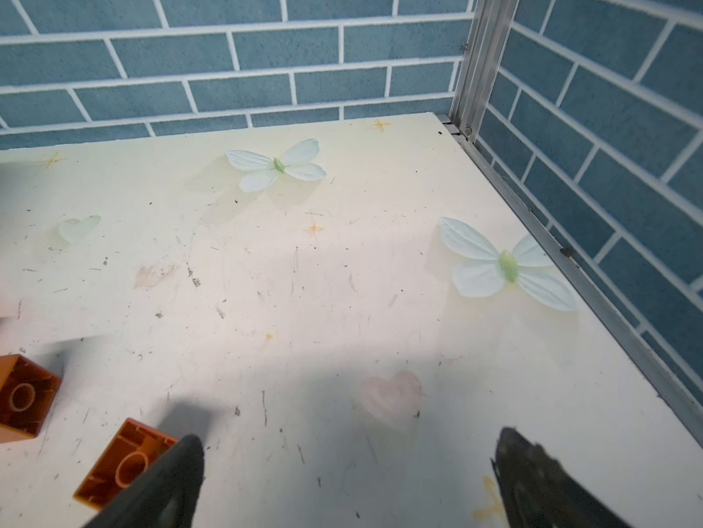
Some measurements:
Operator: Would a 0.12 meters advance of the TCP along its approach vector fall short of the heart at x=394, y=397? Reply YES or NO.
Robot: NO
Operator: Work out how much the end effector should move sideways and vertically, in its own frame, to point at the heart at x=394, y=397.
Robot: 31 millimeters to the right, 51 millimeters down
